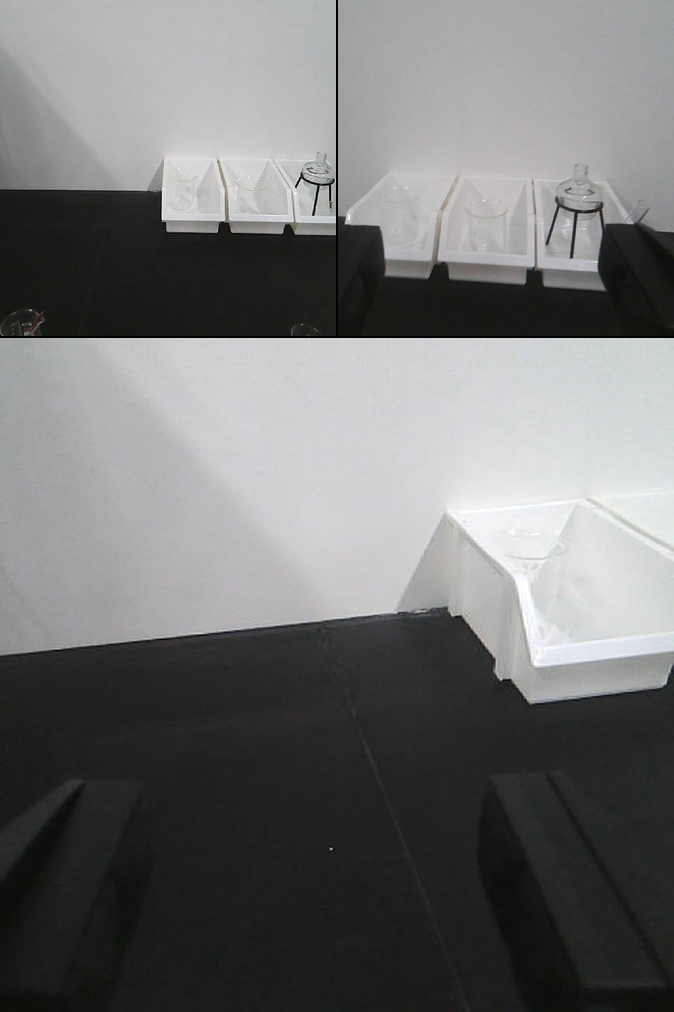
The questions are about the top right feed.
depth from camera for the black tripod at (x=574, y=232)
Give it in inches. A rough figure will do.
22 in
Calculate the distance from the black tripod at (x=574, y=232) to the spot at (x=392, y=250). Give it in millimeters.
294 mm
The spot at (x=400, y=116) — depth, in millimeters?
709 mm
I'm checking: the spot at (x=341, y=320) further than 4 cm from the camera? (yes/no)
yes
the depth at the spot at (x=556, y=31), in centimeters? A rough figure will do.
64 cm
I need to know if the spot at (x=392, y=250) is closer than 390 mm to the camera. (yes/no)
no
